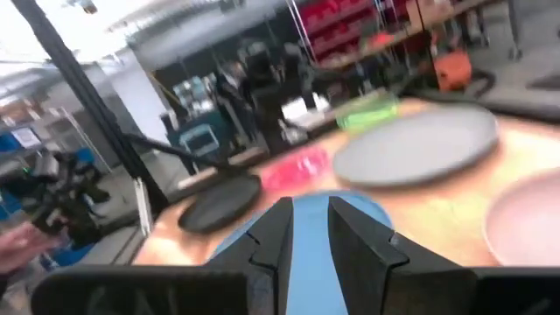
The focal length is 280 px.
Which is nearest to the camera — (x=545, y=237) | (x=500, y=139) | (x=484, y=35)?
(x=545, y=237)

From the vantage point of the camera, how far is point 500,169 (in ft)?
1.136

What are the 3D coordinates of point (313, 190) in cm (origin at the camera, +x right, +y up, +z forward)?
(5.8, -5.6, 50.6)

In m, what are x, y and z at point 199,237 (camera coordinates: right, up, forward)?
(-0.156, -0.149, 0.533)

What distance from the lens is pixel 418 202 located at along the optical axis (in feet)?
1.176

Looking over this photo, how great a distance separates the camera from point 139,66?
439.4 cm

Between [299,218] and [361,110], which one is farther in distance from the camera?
[361,110]

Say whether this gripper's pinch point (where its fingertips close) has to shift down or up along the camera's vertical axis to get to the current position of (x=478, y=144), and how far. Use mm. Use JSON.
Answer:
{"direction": "up", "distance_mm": 38}

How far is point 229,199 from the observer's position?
2.049 ft

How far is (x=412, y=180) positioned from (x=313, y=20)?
468.9 cm

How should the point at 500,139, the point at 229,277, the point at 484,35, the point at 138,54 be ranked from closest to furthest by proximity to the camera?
1. the point at 229,277
2. the point at 500,139
3. the point at 484,35
4. the point at 138,54

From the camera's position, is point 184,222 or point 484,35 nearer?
point 184,222

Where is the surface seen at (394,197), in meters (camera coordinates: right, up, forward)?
(0.155, -0.053, 0.389)

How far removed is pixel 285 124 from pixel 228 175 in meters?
0.205

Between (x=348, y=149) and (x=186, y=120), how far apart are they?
2.690 metres

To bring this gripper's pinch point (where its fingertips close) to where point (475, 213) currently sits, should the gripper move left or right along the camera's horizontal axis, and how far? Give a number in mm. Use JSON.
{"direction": "right", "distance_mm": 200}

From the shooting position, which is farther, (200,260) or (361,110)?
(361,110)

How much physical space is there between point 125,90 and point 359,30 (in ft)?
12.304

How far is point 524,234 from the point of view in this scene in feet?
0.843

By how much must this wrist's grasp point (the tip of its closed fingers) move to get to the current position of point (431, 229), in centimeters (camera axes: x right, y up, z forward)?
(15.5, -6.0, 20.0)

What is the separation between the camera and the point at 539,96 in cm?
216.3

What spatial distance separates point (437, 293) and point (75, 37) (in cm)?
455.2

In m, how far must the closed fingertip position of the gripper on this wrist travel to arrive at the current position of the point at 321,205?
0.342

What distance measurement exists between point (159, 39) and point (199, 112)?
228.1 cm

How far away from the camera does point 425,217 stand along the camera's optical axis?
0.330 m

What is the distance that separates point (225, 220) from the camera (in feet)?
1.684

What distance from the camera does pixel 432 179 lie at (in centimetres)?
38.5
